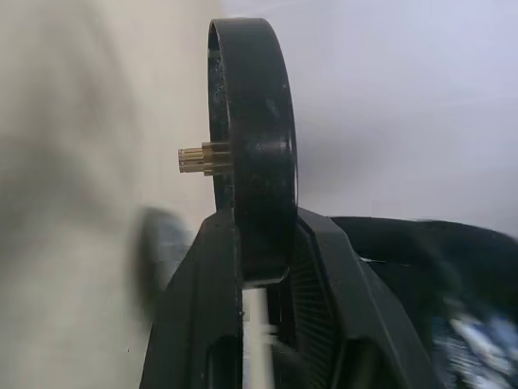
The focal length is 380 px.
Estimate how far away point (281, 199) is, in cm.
8.3
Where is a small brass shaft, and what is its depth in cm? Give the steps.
Location: (210, 158)
Edge pixels: (203, 142), (206, 174)
Apparent span = sqrt((206 - 203)^2 + (174 - 142)^2) = 32 px
Real span: about 1.1 cm
Distance = focal length * real span / apparent span = 380 * 1.1 / 32 = 13.1 cm
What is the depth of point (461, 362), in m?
0.529
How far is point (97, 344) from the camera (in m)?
0.132
